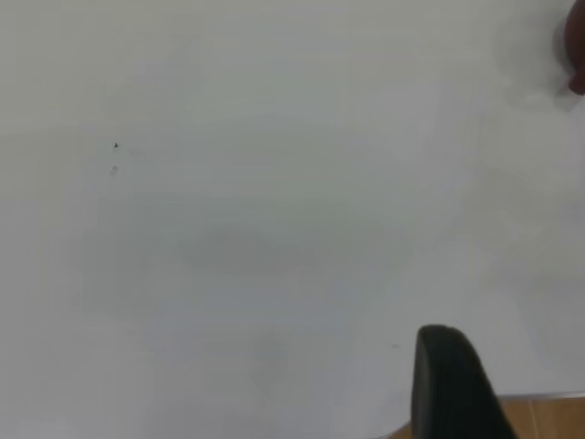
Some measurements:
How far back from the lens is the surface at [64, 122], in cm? 54.5 cm.
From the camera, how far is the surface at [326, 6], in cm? 60.5 cm.
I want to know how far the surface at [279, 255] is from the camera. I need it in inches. 19.7 in.
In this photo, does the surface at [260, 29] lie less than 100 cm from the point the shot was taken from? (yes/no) Yes.
